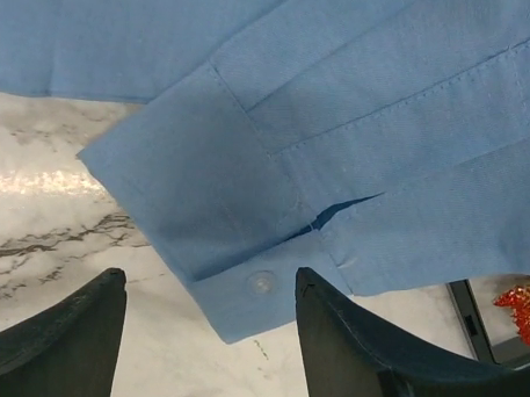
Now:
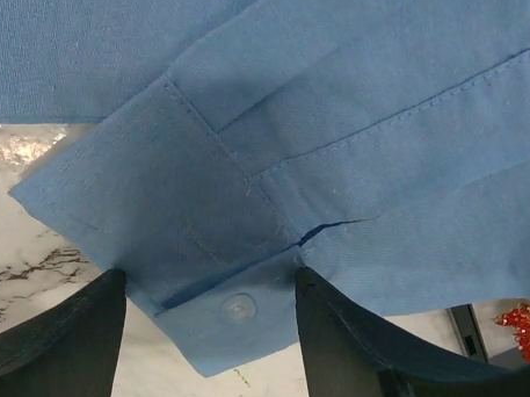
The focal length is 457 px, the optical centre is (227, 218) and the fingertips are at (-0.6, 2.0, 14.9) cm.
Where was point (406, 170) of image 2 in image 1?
[405, 151]
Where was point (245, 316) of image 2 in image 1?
[267, 290]
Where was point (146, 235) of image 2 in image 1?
[183, 203]
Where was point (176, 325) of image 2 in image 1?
[205, 295]
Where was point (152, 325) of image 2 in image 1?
[185, 292]
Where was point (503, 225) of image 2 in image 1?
[492, 205]
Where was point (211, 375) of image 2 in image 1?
[234, 344]
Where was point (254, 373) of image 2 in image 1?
[272, 345]
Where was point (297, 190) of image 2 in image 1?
[312, 169]
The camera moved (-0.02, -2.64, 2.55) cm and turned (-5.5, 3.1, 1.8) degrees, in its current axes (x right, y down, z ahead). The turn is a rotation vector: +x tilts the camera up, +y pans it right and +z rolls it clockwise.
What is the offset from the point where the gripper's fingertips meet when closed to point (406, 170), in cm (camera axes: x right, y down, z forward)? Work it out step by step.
In image 1: (405, 151)
Lens distortion: small
Corrected for the turn = (405, 151) rotated by (5.5, -3.1, -1.8) degrees = (377, 102)
Disparity in y = 102 − 170 = -68 px
Pixels from centre = 102 − 218 = -116 px
Depth = (focal length × move down − pixels from centre × move ahead) / disparity = (457 × (-2.64) − (-116) × 2.55) / (-68) = (-1206.48 − (-295.8)) / (-68) = -910.68 / (-68) = 13.4 cm
Right of the camera = (x − centre x) × depth / focal length = (406 − 227) × 13.4 / 457 = 5.2 cm
Down from the camera = (y − centre y) × depth / focal length = (170 − 218) × 13.4 / 457 = -1.4 cm
Offset = (right, down, depth) − fingertips = (5.2, -1.4, 13.4) − (-0.6, 2.0, 14.9) = (5.8, -3.4, -1.5) cm
Between the fingers? no
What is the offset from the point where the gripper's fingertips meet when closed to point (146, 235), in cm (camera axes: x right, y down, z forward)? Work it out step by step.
In image 1: (183, 203)
Lens distortion: small
Corrected for the turn = (183, 203) rotated by (5.5, -3.1, -1.8) degrees = (156, 160)
Disparity in y = 160 − 235 = -75 px
Pixels from centre = 160 − 218 = -58 px
Depth = (focal length × move down − pixels from centre × move ahead) / disparity = (457 × (-2.64) − (-58) × 2.55) / (-75) = (-1206.48 − (-147.9)) / (-75) = -1058.58 / (-75) = 14.1 cm
Right of the camera = (x − centre x) × depth / focal length = (146 − 227) × 14.1 / 457 = -2.5 cm
Down from the camera = (y − centre y) × depth / focal length = (235 − 218) × 14.1 / 457 = 0.5 cm
Offset = (right, down, depth) − fingertips = (-2.5, 0.5, 14.1) − (-0.6, 2.0, 14.9) = (-1.9, -1.5, -0.8) cm
Between the fingers? maybe
